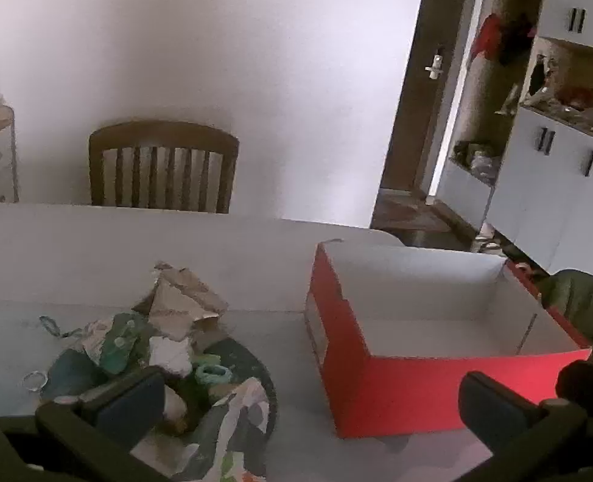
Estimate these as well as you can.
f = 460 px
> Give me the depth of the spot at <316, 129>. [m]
1.460 m
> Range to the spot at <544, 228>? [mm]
2190 mm
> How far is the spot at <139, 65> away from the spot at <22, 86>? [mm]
386 mm
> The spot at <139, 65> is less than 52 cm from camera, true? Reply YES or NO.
NO
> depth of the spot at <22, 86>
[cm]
116.6 cm
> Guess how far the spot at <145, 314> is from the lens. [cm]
51.4 cm
